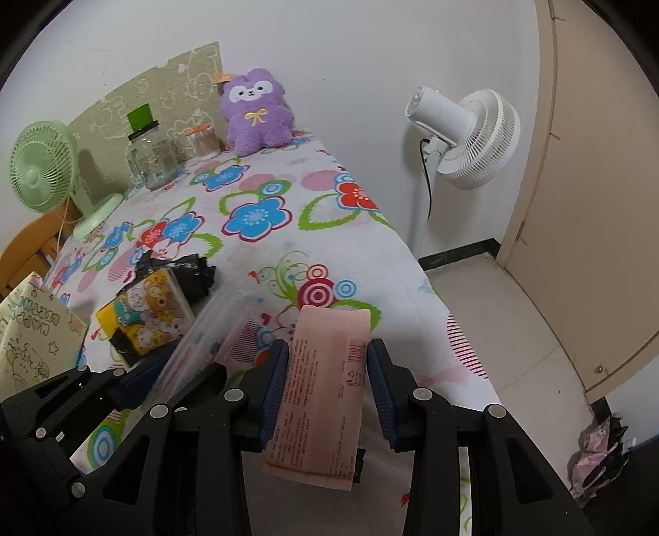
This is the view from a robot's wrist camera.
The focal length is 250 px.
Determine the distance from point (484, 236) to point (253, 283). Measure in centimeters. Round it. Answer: It comes to 120 cm.
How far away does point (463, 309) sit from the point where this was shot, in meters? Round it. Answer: Somewhere near 0.95 m.
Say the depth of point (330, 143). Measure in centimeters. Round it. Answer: It's roughly 60 cm from the lens.
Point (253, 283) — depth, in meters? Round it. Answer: Point (253, 283) sits about 0.20 m away.
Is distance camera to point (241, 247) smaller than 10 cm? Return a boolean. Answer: false
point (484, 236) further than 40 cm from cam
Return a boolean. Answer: true
